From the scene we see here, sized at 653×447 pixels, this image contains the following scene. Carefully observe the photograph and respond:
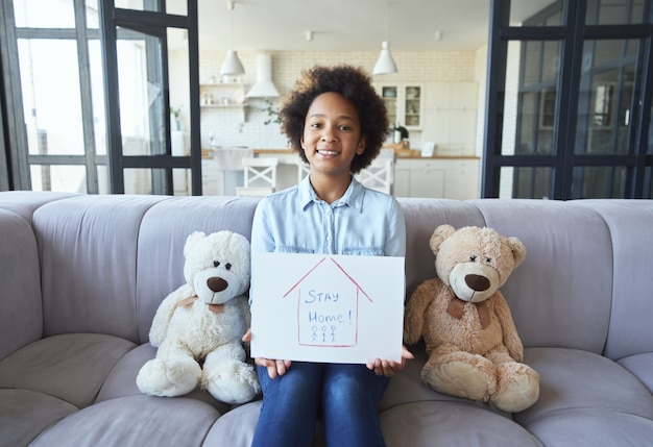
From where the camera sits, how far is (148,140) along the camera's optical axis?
2.63 metres

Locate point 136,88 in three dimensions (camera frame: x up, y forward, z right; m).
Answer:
(0.81, 2.62, -1.14)

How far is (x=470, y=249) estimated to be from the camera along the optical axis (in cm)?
127

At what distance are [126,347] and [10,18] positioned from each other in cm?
351

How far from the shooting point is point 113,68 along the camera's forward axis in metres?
2.37

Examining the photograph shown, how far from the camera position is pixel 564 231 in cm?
148

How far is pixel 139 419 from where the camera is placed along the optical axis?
1.02m

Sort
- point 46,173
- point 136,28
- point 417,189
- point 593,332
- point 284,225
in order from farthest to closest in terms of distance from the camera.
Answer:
point 417,189 → point 46,173 → point 136,28 → point 593,332 → point 284,225

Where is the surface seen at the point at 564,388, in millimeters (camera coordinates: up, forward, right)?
(-450, 1198, 651)

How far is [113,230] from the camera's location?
1.49m

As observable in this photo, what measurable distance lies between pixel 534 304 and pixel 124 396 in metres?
1.27

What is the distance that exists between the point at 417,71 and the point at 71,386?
24.7 ft

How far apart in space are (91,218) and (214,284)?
606mm

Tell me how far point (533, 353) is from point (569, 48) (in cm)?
173

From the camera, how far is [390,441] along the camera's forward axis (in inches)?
38.6

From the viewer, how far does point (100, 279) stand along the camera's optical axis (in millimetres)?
1471

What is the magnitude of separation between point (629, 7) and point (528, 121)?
0.75 meters

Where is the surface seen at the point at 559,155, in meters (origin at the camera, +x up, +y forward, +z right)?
(0.38, 2.44, 1.29)

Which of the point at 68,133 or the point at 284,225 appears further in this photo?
the point at 68,133

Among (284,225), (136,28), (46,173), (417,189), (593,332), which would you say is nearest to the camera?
(284,225)

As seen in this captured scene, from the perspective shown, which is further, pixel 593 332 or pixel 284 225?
pixel 593 332

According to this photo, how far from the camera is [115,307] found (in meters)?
1.47

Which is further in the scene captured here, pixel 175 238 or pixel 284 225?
pixel 175 238
